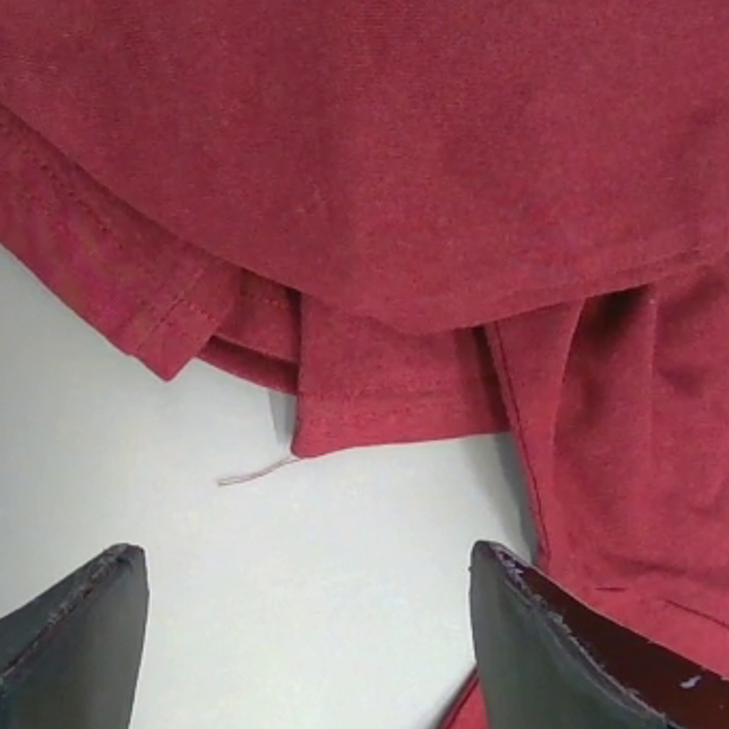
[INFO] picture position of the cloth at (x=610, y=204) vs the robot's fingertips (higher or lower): Higher
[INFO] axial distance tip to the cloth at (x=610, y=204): 86mm
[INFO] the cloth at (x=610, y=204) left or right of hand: Right
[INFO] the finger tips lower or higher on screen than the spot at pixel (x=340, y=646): Higher
